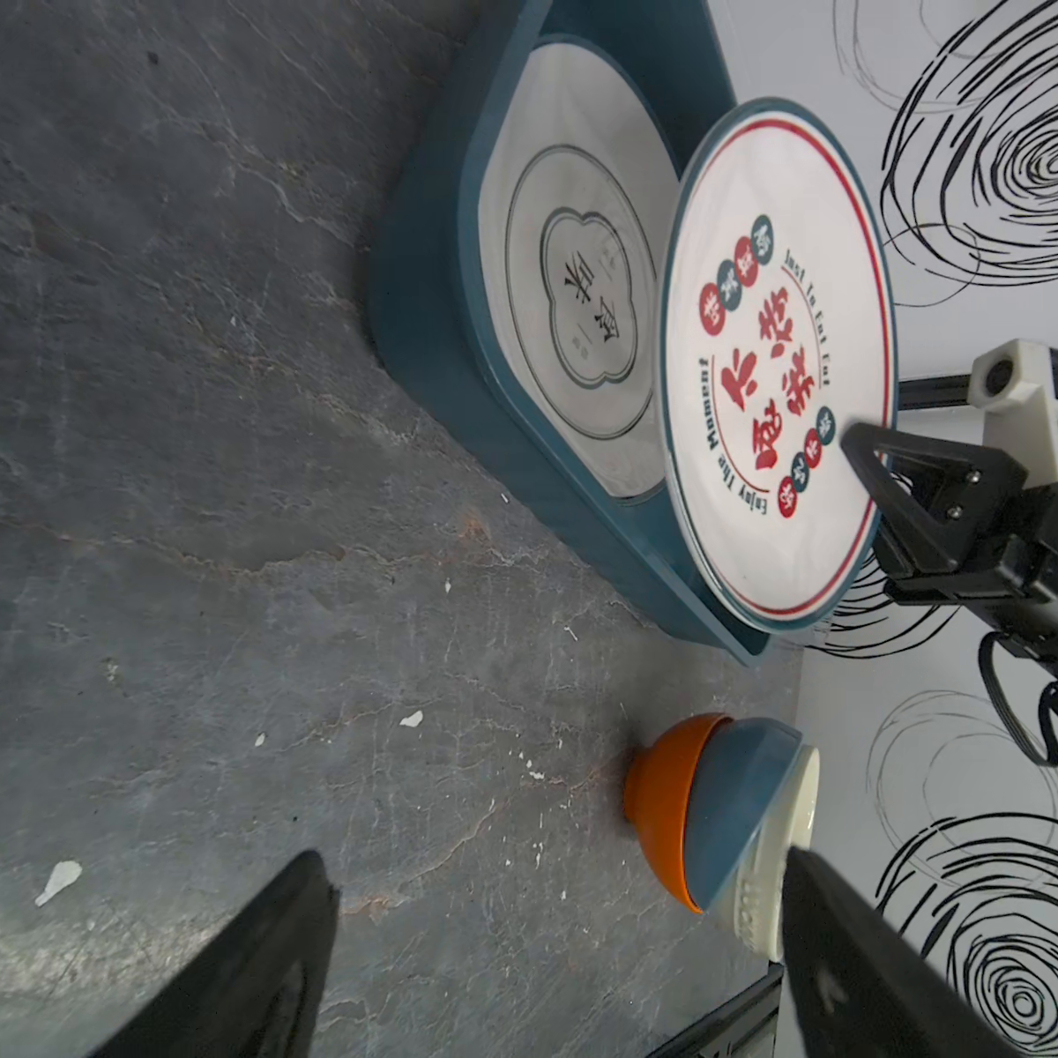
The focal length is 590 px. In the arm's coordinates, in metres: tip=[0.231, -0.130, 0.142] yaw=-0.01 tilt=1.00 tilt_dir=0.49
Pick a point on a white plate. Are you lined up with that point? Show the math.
White plate: pixel (779, 310)
Going straight down, the gripper lands at: (174, 708)
Gap right in the picture ≈ 0.204 m
Gap up in the picture ≈ 0.137 m
Picture right, in the arm's axes = (cos(yaw), sin(yaw)) = (cos(-0.01), sin(-0.01)) = (1.000, -0.010)
Picture up, in the arm's axes = (-sin(yaw), cos(yaw)) = (0.010, 1.000)
Move = gap right × picture right + gap up × picture up = 0.204 × (1.000, -0.010) + 0.137 × (0.010, 1.000) = (0.205, 0.135) m
Target = tip + move = (0.231, -0.130) + (0.205, 0.135) = (0.436, 0.005) m
Length of the move = √(0.205² + 0.135²) = 0.245 m
Lined up (within 0.02 m)? 0.245 ≥ 0.02, so no
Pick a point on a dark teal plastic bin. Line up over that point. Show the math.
Dark teal plastic bin: pixel (427, 302)
Going straight down, the gripper lands at: (174, 708)
Gap right in the picture ≈ 0.052 m
Gap up in the picture ≈ 0.113 m
Picture right, in the arm's axes = (cos(yaw), sin(yaw)) = (cos(-0.01), sin(-0.01)) = (1.000, -0.010)
Picture up, in the arm's axes = (-sin(yaw), cos(yaw)) = (0.010, 1.000)
Move = gap right × picture right + gap up × picture up = 0.052 × (1.000, -0.010) + 0.113 × (0.010, 1.000) = (0.053, 0.112) m
Target = tip + move = (0.231, -0.130) + (0.053, 0.112) = (0.284, -0.018) m
Length of the move = √(0.053² + 0.112²) = 0.124 m
Already lined up (within 0.02 m)? 0.124 ≥ 0.02, so no
